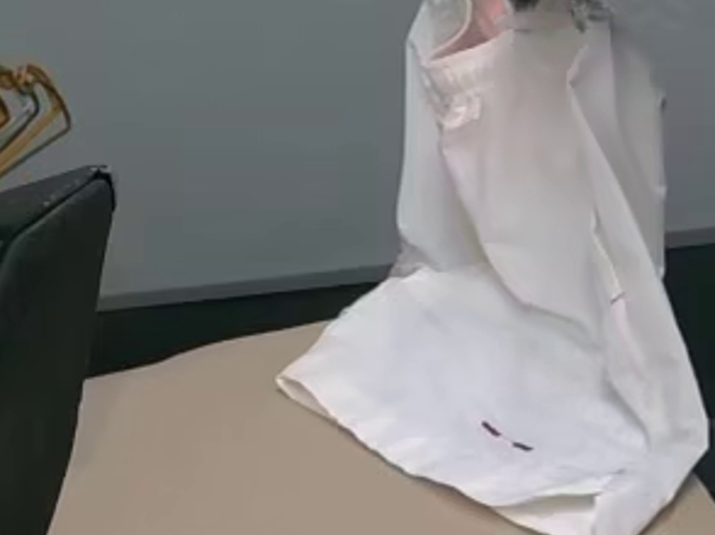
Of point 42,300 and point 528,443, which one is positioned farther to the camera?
point 528,443

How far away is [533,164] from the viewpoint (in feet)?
1.84

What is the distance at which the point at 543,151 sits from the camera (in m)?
0.55

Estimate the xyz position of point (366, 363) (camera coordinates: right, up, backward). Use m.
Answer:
(0.005, -0.056, -0.596)

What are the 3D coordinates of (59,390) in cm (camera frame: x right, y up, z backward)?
(-2.6, -1.1, -8.5)

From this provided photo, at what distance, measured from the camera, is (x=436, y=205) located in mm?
640

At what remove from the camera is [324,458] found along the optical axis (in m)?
0.52

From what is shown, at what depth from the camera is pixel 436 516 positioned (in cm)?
45.6

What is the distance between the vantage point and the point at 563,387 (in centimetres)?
52.5

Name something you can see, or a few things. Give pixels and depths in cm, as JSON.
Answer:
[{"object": "white shorts", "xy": [533, 268], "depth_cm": 58.1}]

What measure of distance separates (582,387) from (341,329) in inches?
6.83

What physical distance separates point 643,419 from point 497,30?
23.3 cm

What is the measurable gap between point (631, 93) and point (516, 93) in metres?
0.07

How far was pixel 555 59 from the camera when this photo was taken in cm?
52.7

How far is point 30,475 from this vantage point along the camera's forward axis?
0.08m
